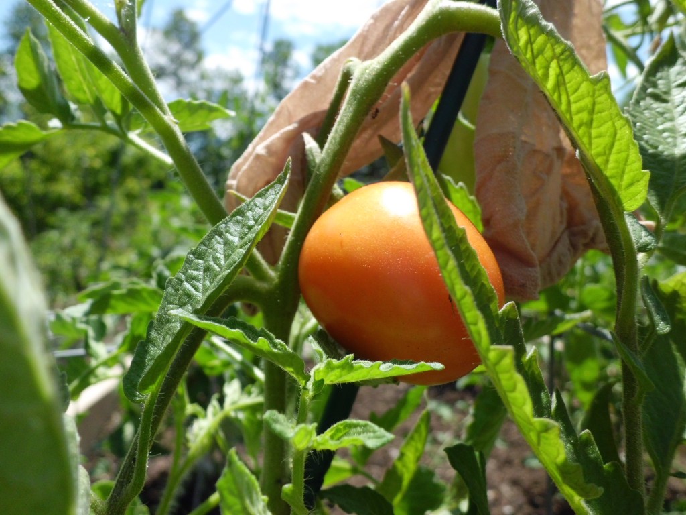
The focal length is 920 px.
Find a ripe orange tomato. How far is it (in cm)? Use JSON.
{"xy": [389, 283], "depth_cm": 26.8}
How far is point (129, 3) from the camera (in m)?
0.29
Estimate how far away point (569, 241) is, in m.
0.34
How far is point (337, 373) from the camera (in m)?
0.24
